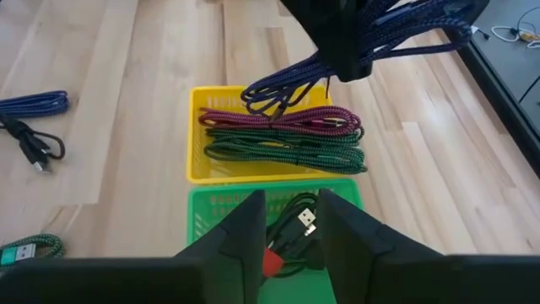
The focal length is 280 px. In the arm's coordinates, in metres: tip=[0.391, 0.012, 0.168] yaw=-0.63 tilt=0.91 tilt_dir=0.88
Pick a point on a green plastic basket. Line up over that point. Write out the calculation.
Green plastic basket: pixel (203, 212)
Where the gripper would land: (263, 270)
Error right in the picture ≈ -0.058 m
Error up in the picture ≈ 0.043 m
Picture right, in the arm's axes = (cos(yaw), sin(yaw)) = (cos(-0.63), sin(-0.63)) = (0.808, -0.589)
Picture up, in the arm's axes = (-sin(yaw), cos(yaw)) = (0.589, 0.808)
Move = error right · picture right + error up · picture up = -0.058 · (0.808, -0.589) + 0.043 · (0.589, 0.808) = (-0.022, 0.069) m
New position = tip + move = (0.391, 0.012) + (-0.022, 0.069) = (0.369, 0.081) m
Length of the move = √((-0.022)² + 0.069²) = 0.072 m
Lined up before the move (within 0.02 m)? 0.072 ≥ 0.02, so no
